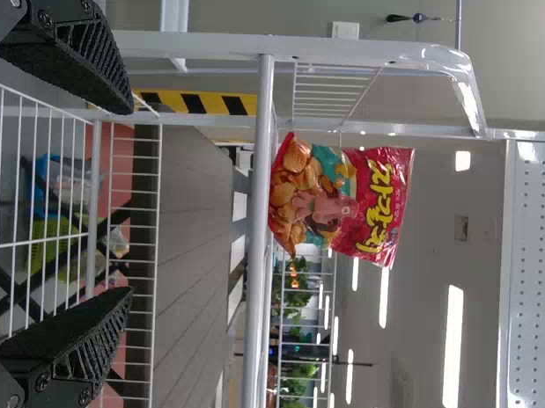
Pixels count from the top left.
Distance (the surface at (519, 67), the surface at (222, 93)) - 1.29 meters
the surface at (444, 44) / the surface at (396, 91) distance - 0.29 meters
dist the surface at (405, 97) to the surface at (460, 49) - 0.31 meters
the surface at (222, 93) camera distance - 1.53 meters
